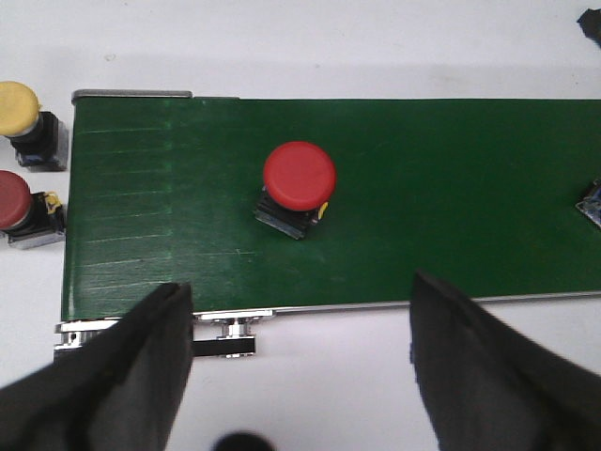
> Given the surface at (453, 298) and the surface at (520, 253), return the one closer to the camera.
surface at (453, 298)
> what is distance of the surface at (152, 50) to the camera
In centimetres, please.
40.6
> Can you tell how far the surface at (181, 292) is from the camera, in centimetres?
11.1
